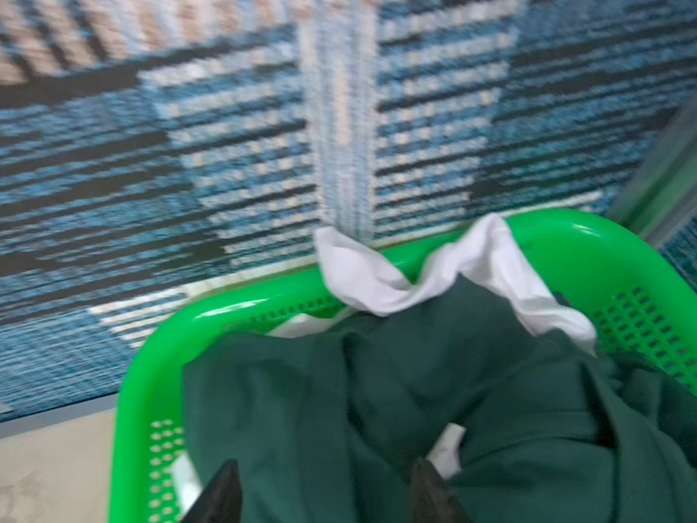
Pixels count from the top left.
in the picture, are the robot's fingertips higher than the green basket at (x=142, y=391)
no
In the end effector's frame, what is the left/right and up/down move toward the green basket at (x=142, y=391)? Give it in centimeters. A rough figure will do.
left 12 cm, then down 8 cm
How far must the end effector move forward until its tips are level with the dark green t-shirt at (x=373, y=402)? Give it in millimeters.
87 mm
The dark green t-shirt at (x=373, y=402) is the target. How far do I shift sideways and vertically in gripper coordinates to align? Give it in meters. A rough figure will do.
right 0.03 m, then down 0.05 m
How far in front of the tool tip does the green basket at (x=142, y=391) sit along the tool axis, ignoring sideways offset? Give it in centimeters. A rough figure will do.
12 cm
